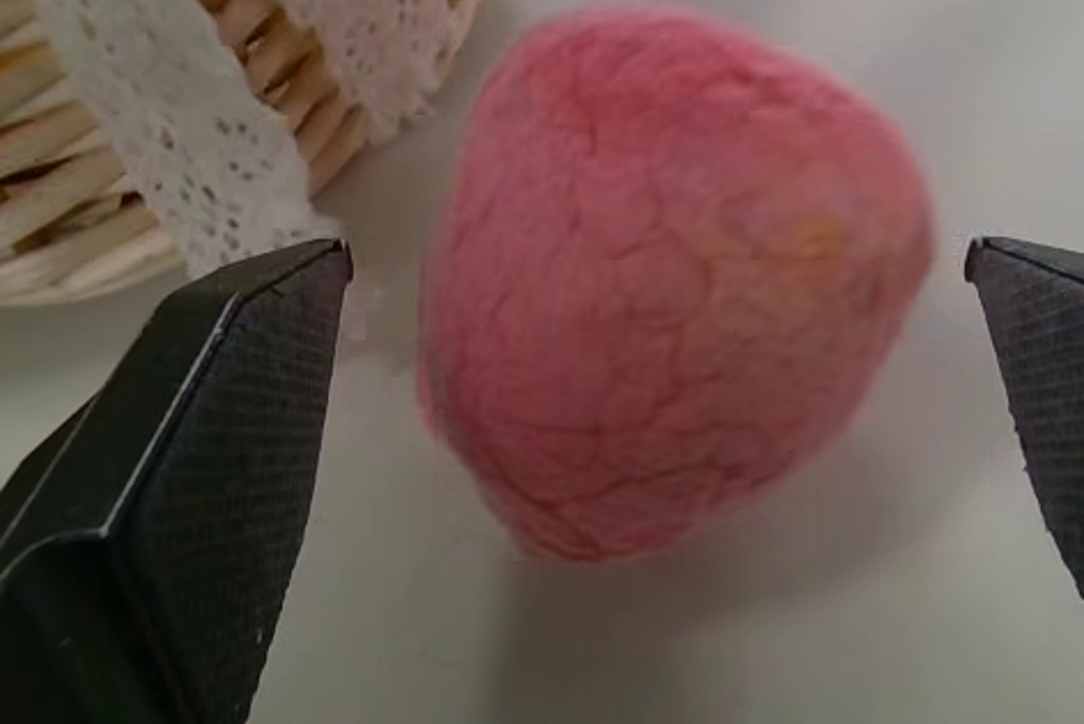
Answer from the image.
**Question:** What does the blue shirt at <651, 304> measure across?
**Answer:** This photo doesn't show any blue shirt.

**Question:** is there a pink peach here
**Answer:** Yes

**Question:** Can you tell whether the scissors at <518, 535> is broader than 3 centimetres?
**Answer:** The camera can't see the scissors from here.

